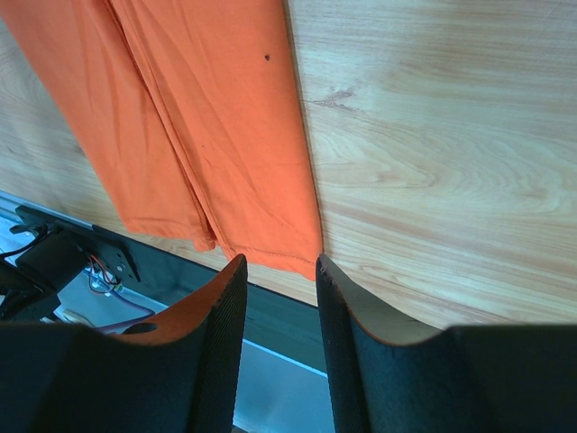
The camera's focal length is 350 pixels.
1. What lateral correction lines the TCP up with the orange cloth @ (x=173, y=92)?
[A] 72 millimetres to the left
[B] 72 millimetres to the right
[A]
